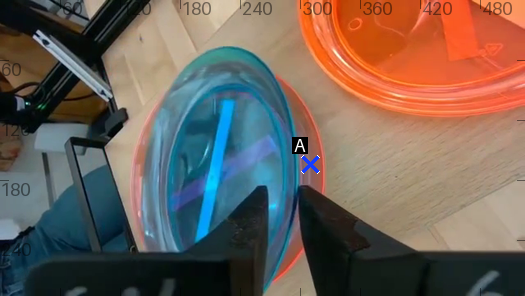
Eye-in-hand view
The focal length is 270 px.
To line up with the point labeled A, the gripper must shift right.
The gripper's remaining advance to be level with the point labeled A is 0.048 m.
